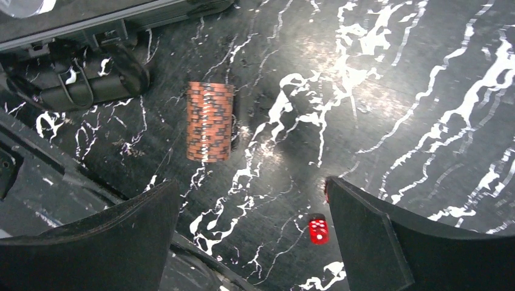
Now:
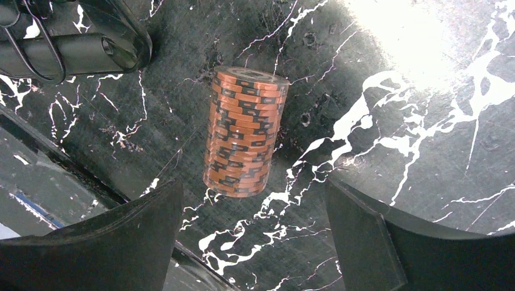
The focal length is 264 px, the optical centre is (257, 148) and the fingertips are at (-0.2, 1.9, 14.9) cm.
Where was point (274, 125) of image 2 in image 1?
[227, 111]
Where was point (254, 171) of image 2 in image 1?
[218, 142]
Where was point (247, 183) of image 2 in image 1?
[214, 151]
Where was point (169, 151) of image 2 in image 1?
[163, 151]
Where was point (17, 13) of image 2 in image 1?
[69, 65]
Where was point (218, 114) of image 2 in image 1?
[192, 107]
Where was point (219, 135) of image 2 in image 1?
[193, 119]
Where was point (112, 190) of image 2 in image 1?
[120, 192]
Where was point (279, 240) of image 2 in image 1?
[250, 210]
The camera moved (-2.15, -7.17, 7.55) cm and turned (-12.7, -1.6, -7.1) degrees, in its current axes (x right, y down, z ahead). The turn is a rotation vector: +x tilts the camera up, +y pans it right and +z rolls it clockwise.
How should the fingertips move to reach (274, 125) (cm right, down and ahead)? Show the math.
In image 1: (227, 111)
Lens distortion: small
Without the rotation = (227, 111) rotated by (12.7, 1.6, 7.1) degrees = (242, 45)
Disparity in y = 45 - 125 = -80 px
Pixels from centre = 45 - 148 = -103 px
Depth = (focal length × move down - pixels from centre × move ahead) / disparity = (264 × (-7.17) - (-103) × 7.55) / (-80) = (-1892.88 - (-777.65)) / (-80) = -1115.23 / (-80) = 13.9 cm
Right of the camera = (x - centre x) × depth / focal length = (274 - 257) × 13.9 / 264 = 0.9 cm
Down from the camera = (y - centre y) × depth / focal length = (125 - 148) × 13.9 / 264 = -1.2 cm
Offset = (right, down, depth) - fingertips = (0.9, -1.2, 13.9) - (-0.2, 1.9, 14.9) = (1.1, -3.1, -1.0) cm
Between the fingers? no
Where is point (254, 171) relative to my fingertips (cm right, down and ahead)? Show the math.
In image 1: (218, 142)
Lens distortion: small
Without the rotation = (218, 142) rotated by (12.7, 1.6, 7.1) degrees = (229, 78)
Disparity in y = 78 - 171 = -93 px
Pixels from centre = 78 - 148 = -70 px
Depth = (focal length × move down - pixels from centre × move ahead) / disparity = (264 × (-7.17) - (-70) × 7.55) / (-93) = (-1892.88 - (-528.5)) / (-93) = -1364.38 / (-93) = 14.7 cm
Right of the camera = (x - centre x) × depth / focal length = (254 - 257) × 14.7 / 264 = -0.2 cm
Down from the camera = (y - centre y) × depth / focal length = (171 - 148) × 14.7 / 264 = 1.3 cm
Offset = (right, down, depth) - fingertips = (-0.2, 1.3, 14.7) - (-0.2, 1.9, 14.9) = (0.0, -0.6, -0.2) cm
Between the fingers? yes
